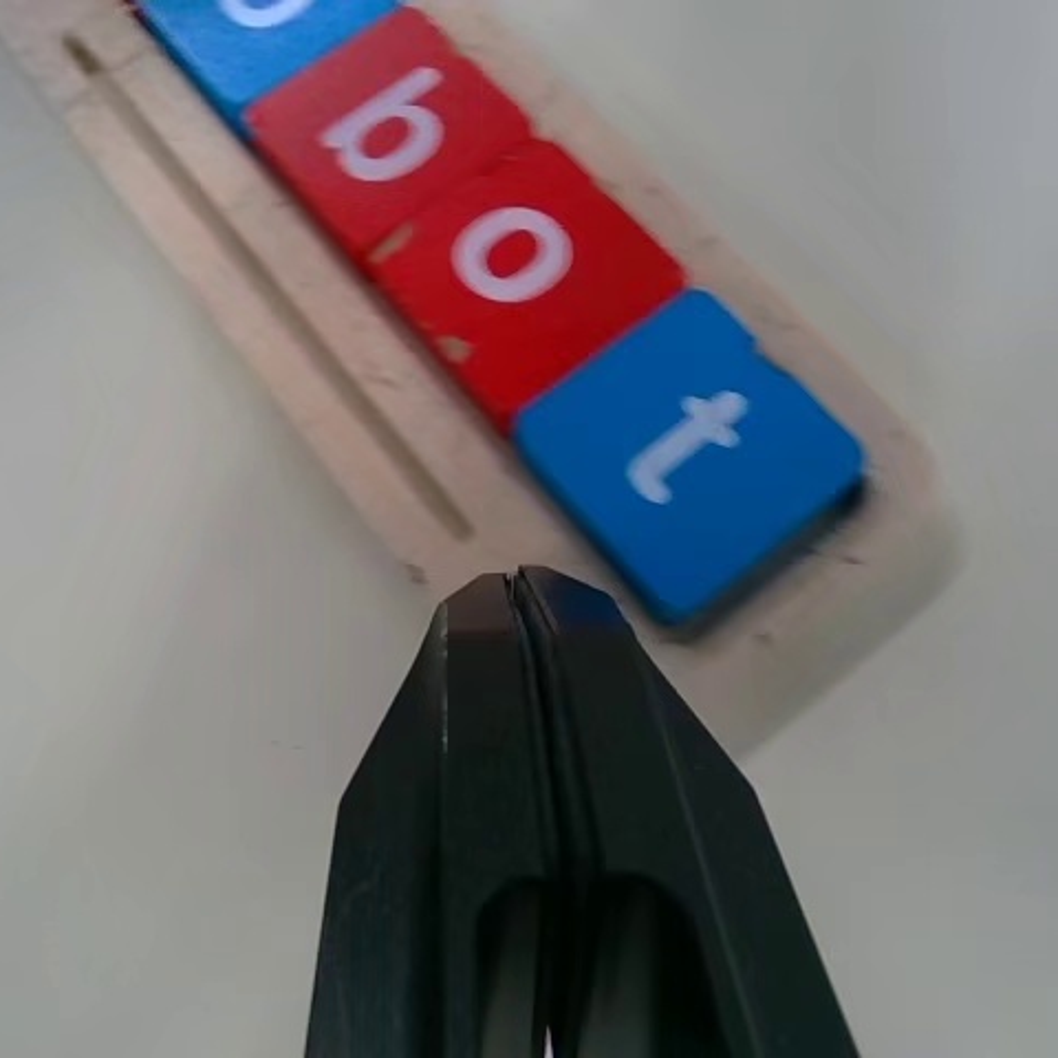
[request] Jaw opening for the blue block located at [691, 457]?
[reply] About 3.2 cm.
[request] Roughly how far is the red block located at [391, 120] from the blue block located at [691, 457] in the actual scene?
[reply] The distance is about 6.7 cm.
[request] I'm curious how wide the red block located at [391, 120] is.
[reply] 3.3 cm or so.
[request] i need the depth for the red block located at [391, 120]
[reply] Approximately 12.8 cm.
